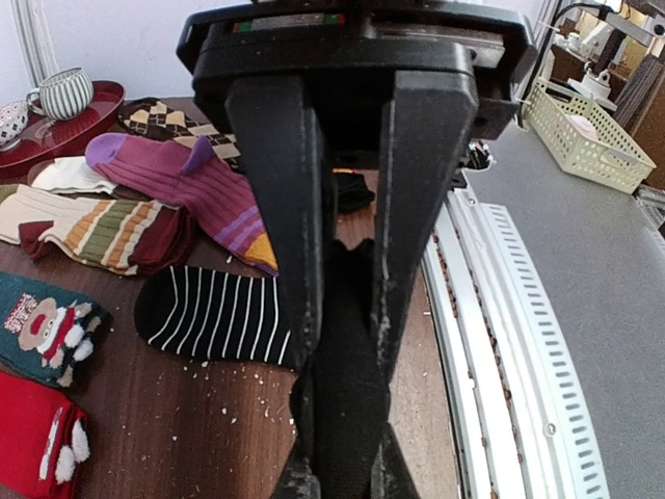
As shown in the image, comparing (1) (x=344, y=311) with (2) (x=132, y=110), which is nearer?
(1) (x=344, y=311)

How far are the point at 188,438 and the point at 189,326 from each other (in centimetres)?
8.8

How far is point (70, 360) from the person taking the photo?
0.21 metres

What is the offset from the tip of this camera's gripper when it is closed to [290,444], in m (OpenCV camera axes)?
(-0.036, 0.073, 0.120)

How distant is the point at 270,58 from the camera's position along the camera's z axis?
73mm

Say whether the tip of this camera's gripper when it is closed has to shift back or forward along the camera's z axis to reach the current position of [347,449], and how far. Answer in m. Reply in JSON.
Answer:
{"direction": "back", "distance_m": 0.024}

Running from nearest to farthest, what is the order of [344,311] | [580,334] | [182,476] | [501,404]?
[344,311], [182,476], [501,404], [580,334]

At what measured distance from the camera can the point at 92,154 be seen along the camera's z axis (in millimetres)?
345

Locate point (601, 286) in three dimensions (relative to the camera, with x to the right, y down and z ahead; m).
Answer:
(0.314, 0.032, 0.343)

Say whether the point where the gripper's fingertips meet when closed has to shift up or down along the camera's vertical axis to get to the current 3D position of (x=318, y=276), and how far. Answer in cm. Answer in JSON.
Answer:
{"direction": "up", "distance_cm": 4.8}

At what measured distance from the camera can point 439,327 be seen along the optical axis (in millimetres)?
292

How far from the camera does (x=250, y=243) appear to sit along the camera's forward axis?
0.31 m

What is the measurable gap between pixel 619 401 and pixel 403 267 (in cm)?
33.2

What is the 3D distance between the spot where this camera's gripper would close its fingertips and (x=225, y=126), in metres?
0.10

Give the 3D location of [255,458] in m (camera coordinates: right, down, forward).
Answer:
(-0.058, 0.133, 0.203)

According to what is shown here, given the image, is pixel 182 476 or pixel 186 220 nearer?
pixel 182 476

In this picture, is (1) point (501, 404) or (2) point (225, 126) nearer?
(2) point (225, 126)

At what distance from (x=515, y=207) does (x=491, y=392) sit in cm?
26.4

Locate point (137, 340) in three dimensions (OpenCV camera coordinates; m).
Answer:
(-0.165, 0.065, 0.244)

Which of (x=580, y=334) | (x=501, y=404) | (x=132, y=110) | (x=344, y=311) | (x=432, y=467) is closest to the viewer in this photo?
(x=344, y=311)

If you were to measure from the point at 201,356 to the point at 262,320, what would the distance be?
2.21 inches

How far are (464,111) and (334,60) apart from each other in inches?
1.26

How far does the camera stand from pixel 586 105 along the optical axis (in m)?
0.64

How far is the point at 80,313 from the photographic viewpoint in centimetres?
23.0

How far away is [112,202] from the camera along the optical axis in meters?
0.33

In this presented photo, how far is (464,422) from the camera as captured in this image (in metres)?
0.24
